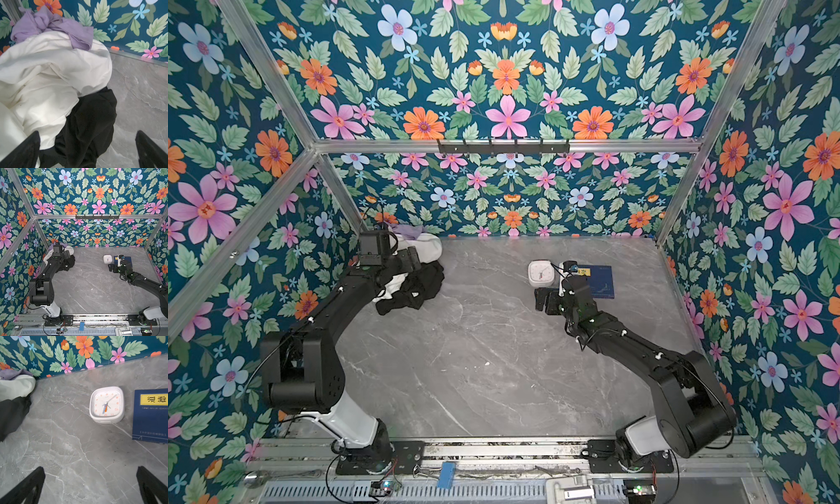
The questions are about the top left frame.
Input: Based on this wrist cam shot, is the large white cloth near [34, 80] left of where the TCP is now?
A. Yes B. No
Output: A
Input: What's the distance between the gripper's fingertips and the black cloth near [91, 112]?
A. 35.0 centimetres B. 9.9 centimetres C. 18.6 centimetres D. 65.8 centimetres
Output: B
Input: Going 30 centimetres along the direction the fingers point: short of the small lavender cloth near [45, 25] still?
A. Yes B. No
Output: B
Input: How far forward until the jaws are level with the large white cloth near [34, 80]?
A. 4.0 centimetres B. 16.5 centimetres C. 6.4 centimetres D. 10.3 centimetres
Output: D
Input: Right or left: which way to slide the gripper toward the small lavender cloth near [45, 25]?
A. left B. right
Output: A
